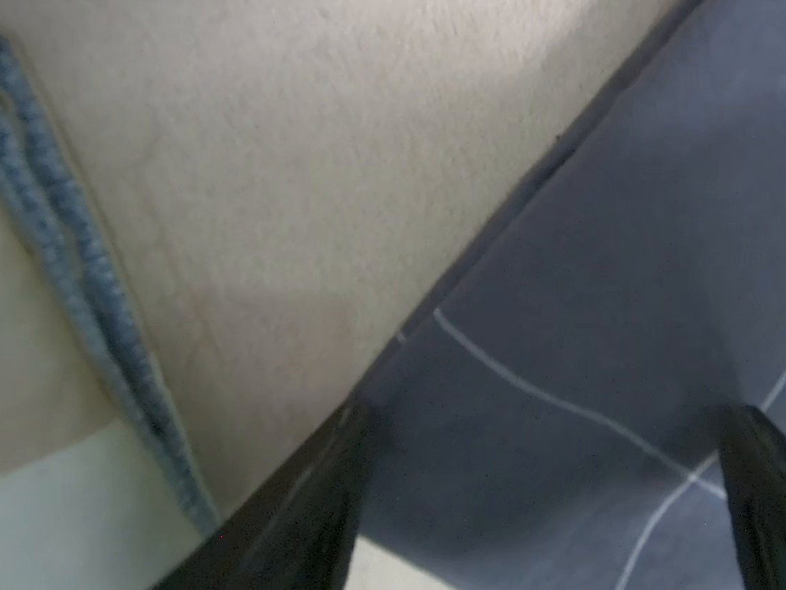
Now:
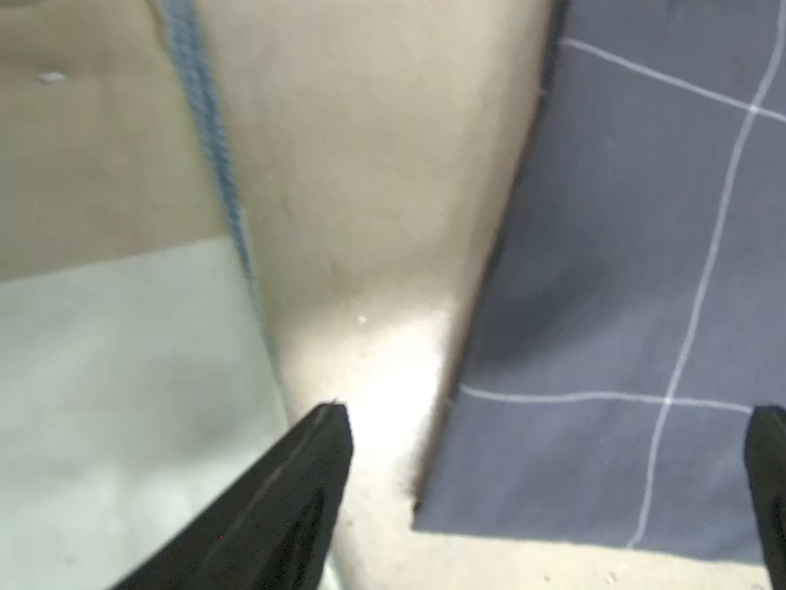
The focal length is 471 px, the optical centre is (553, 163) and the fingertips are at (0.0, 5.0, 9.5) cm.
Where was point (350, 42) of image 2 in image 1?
[270, 109]
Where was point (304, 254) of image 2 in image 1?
[246, 399]
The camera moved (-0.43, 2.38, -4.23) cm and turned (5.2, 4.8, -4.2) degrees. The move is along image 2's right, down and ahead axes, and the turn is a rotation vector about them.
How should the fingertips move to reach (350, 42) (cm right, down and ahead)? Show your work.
Same point in image 1: (270, 109)
Lens distortion: small
With the camera's turn undone = (270, 109) rotated by (-5.2, -4.8, 4.2) degrees = (220, 127)
Parallax in x = 220 - 350 = -130 px
Pixels from centre = 220 - 553 = -333 px
Depth = (focal length × move right - pixels from centre × move ahead) / parallax = (471 × (-0.43) - (-333) × (-4.23)) / (-130) = (-202.53 - 1408.59) / (-130) = -1611.12 / (-130) = 12.4 cm
Right of the camera ≈ -5.3 cm
Down from the camera ≈ -3.0 cm
Offset = (right, down, depth) - fingertips = (-5.3, -3.0, 12.4) - (0.0, 5.0, 9.5) = (-5.3, -8.0, 2.9) cm
Between the fingers? no
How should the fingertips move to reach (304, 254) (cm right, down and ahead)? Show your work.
Same point in image 1: (246, 399)
Lens distortion: small
With the camera's turn undone = (246, 399) rotated by (-5.2, -4.8, 4.2) degrees = (147, 445)
Parallax in y = 445 - 254 = 191 px
Pixels from centre = 445 - 163 = 282 px
Depth = (focal length × move down - pixels from centre × move ahead) / parallax = (471 × 2.38 - 282 × (-4.23)) / 191 = (1120.98 - (-1192.86)) / 191 = 2313.84 / 191 = 12.1 cm
Right of the camera = (x - centre x) × depth / focal length = (304 - 553) × 12.1 / 471 = -6.4 cm
Down from the camera = (y - centre y) × depth / focal length = (254 - 163) × 12.1 / 471 = 2.3 cm
Offset = (right, down, depth) - fingertips = (-6.4, 2.3, 12.1) - (0.0, 5.0, 9.5) = (-6.4, -2.7, 2.6) cm
Between the fingers? no
